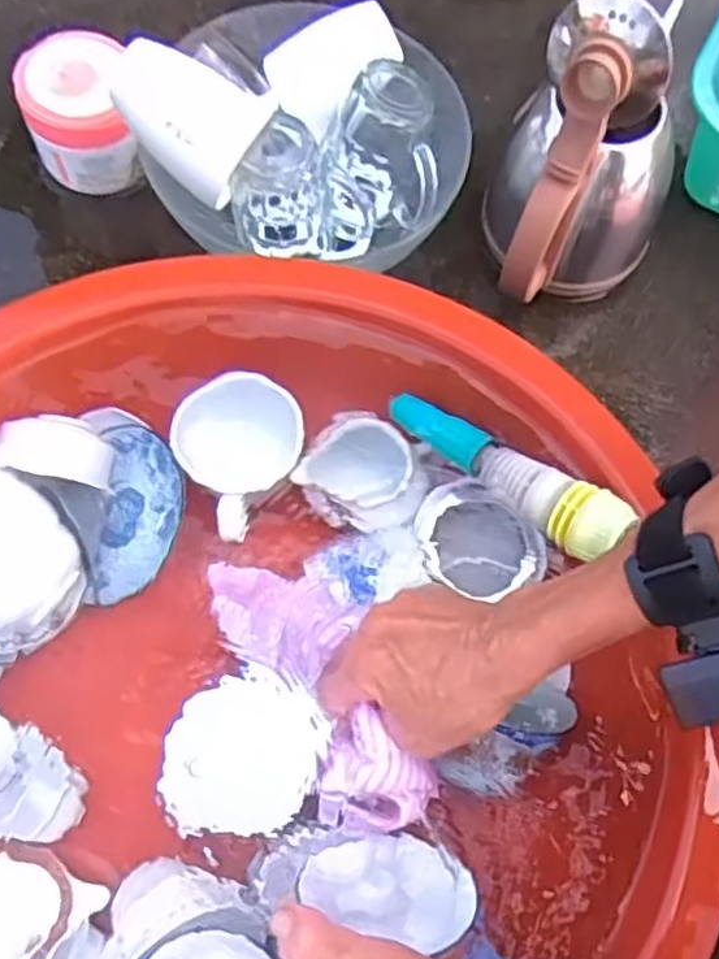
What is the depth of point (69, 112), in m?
0.61
